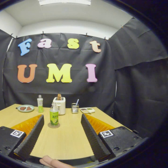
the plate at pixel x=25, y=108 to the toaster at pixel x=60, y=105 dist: 427mm
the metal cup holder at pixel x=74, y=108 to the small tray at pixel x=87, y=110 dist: 155mm
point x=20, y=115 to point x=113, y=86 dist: 1284mm
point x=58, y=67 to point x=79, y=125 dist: 857mm
